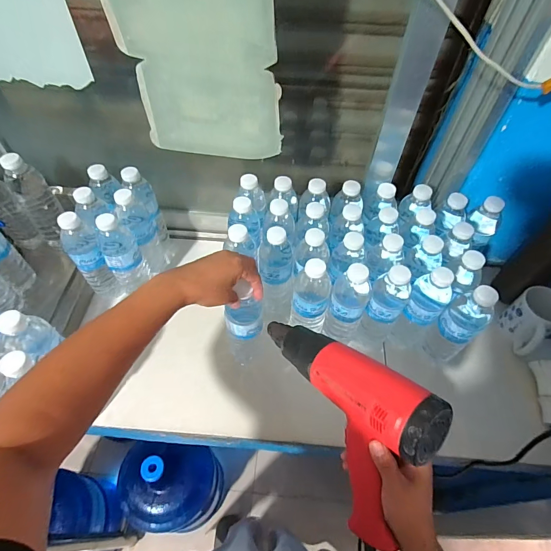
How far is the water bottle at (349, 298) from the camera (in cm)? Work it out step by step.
Endpoints: (360, 263), (336, 340)
True size ≈ 13.7 cm
Size in the image = √((360 − 336)² + (340 − 263)²) = 81 px
Focal length ≈ 350 px
Distance = focal length × true size ÷ size in the image = 350 × 13.7 ÷ 81 = 59.2 cm
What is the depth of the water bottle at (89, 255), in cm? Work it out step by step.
Endpoints: (67, 211), (111, 300)
True size ≈ 18.2 cm
Size in the image = √((111 − 67)² + (300 − 211)²) = 99 px
Distance = focal length × true size ÷ size in the image = 350 × 18.2 ÷ 99 = 64.3 cm
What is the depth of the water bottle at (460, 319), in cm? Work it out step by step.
Endpoints: (428, 354), (494, 288)
True size ≈ 15.2 cm
Size in the image = √((494 − 428)² + (354 − 288)²) = 93 px
Distance = focal length × true size ÷ size in the image = 350 × 15.2 ÷ 93 = 57.2 cm
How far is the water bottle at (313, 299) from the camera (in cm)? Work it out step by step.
Endpoints: (319, 258), (305, 327)
True size ≈ 11.6 cm
Size in the image = √((319 − 305)² + (327 − 258)²) = 70 px
Distance = focal length × true size ÷ size in the image = 350 × 11.6 ÷ 70 = 58.0 cm
